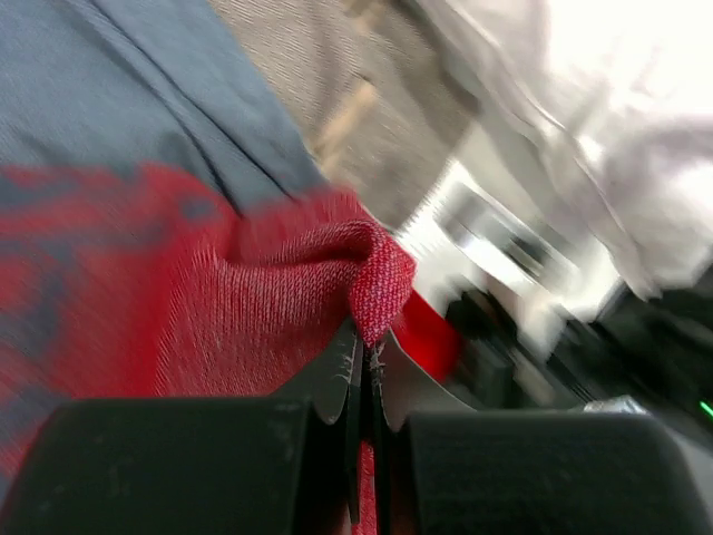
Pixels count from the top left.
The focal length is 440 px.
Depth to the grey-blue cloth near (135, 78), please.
approximately 21.1 centimetres
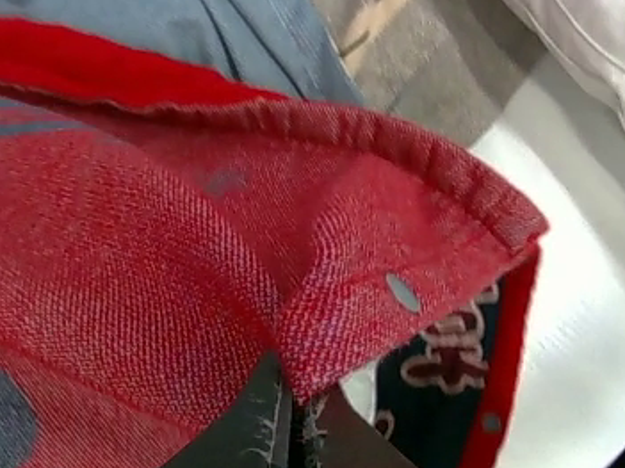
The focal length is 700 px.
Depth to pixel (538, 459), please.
approximately 46.9 centimetres
